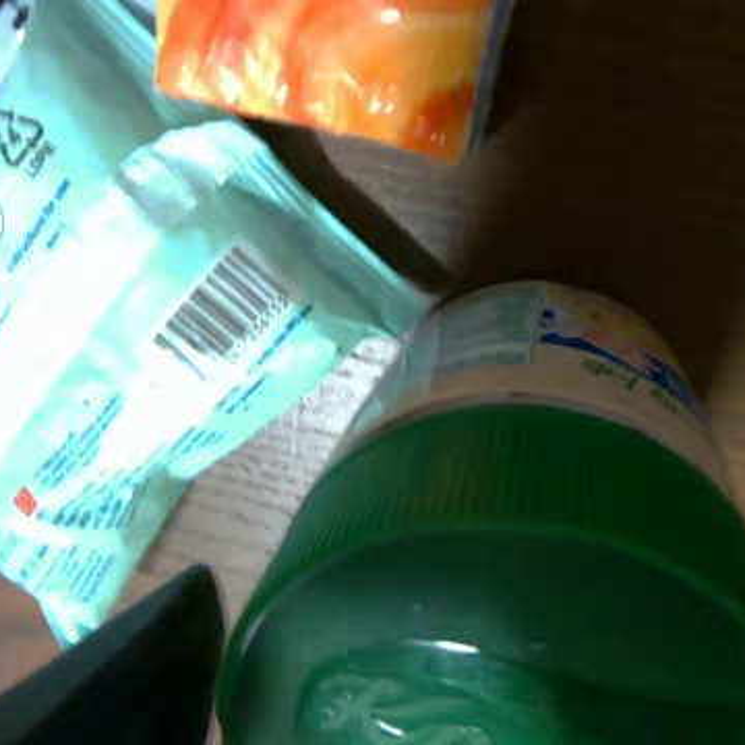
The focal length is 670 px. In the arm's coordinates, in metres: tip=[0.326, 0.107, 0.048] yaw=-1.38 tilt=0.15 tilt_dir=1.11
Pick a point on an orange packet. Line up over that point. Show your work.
Orange packet: at (371, 69)
Where the gripper would land: (472, 616)
Gap right in the picture: about -0.019 m
Gap up in the picture: about 0.073 m
Picture right, in the arm's axes = (cos(yaw), sin(yaw)) = (cos(-1.38), sin(-1.38)) = (0.190, -0.982)
Picture up, in the arm's axes = (-sin(yaw), cos(yaw)) = (0.982, 0.190)
Move = gap right * picture right + gap up * picture up = -0.019 * (0.190, -0.982) + 0.073 * (0.982, 0.190) = (0.068, 0.033) m
Target = tip + move = (0.326, 0.107) + (0.068, 0.033) = (0.394, 0.140) m
Distance to move = sqrt(0.068^2 + 0.033^2) = 0.076 m
Lined up already (within 0.02 m)? 0.076 >= 0.02, so no
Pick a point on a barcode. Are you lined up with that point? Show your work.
Barcode: at (234, 307)
Where the gripper would land: (472, 616)
Gap right in the picture: about -0.048 m
Gap up in the picture: about 0.035 m
Picture right, in the arm's axes = (cos(yaw), sin(yaw)) = (cos(-1.38), sin(-1.38)) = (0.190, -0.982)
Picture up, in the arm's axes = (-sin(yaw), cos(yaw)) = (0.982, 0.190)
Move = gap right * picture right + gap up * picture up = -0.048 * (0.190, -0.982) + 0.035 * (0.982, 0.190) = (0.025, 0.054) m
Target = tip + move = (0.326, 0.107) + (0.025, 0.054) = (0.351, 0.161) m
Distance to move = sqrt(0.025^2 + 0.054^2) = 0.060 m
Lined up (within 0.02 m)? 0.060 >= 0.02, so no
